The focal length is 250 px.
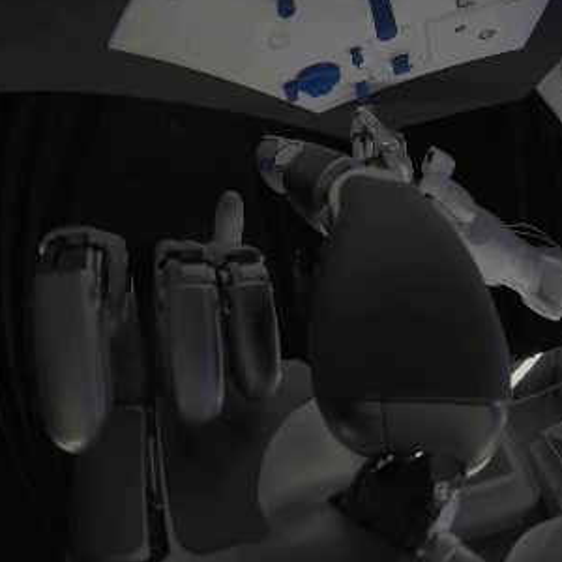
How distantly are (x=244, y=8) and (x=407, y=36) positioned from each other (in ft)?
0.626

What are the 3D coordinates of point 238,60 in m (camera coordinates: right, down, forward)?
(-0.048, -0.191, 0.227)

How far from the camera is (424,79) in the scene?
339mm

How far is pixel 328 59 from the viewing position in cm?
25.1

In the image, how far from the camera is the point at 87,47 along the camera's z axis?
0.466ft

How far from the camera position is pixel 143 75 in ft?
0.704

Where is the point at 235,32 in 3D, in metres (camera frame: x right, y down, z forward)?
(-0.044, -0.180, 0.180)

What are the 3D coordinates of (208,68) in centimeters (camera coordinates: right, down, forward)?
(-8.3, -18.6, 22.8)

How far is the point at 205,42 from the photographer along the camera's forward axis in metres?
0.183

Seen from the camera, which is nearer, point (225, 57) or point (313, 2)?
point (313, 2)

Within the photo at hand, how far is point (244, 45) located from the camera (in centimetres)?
20.3

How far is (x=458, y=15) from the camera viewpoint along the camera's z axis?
6.21 inches

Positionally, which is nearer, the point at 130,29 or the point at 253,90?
the point at 130,29

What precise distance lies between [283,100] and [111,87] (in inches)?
10.09

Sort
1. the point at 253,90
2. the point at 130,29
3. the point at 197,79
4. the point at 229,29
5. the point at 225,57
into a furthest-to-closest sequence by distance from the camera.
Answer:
the point at 253,90, the point at 197,79, the point at 225,57, the point at 229,29, the point at 130,29

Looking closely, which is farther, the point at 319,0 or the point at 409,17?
the point at 409,17

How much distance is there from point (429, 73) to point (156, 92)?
1.418ft

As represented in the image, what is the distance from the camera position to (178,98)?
0.938ft

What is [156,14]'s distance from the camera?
0.133 metres

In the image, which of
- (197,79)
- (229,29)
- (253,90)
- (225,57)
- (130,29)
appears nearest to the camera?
(130,29)

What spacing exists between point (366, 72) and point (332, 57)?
3.10 inches

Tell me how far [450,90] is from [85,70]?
0.632 meters

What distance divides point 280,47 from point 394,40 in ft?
0.443
